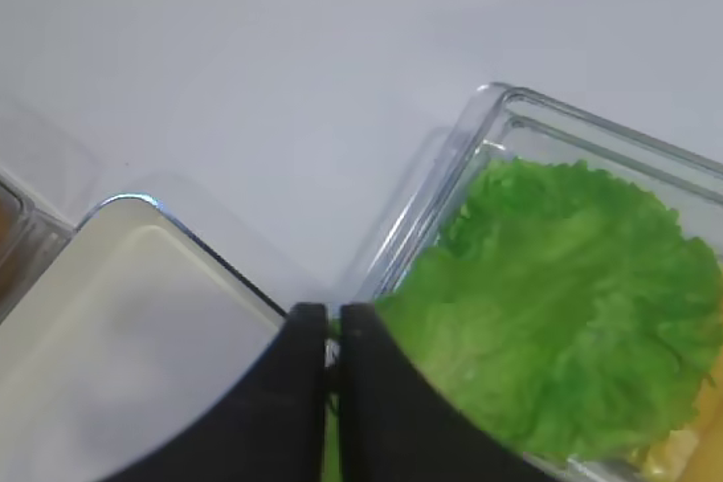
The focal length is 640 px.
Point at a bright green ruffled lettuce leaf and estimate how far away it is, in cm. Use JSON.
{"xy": [560, 311], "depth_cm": 25.7}
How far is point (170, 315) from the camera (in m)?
0.35
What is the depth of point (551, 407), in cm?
24.6
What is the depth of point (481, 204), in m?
0.25
